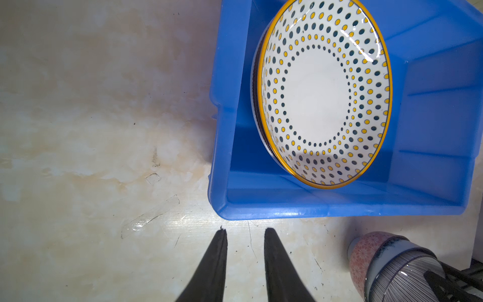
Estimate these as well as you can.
<question>Trimming one side off the image so that the dotted plate at pixel (324, 79) stays in, which side goes, the right or left?
A) right
B) left</question>
<answer>B</answer>
<question>As a diptych made by cutting this image in two, which panel shows the part of the blue bin at pixel (416, 180), left or right?
A) left
B) right</question>
<answer>B</answer>
<question>In normalised coordinates running from -1 at the left edge to +1 at the right edge, is the dotted plate at pixel (324, 79)'s horizontal coordinate positive or negative?
A) negative
B) positive</question>
<answer>B</answer>
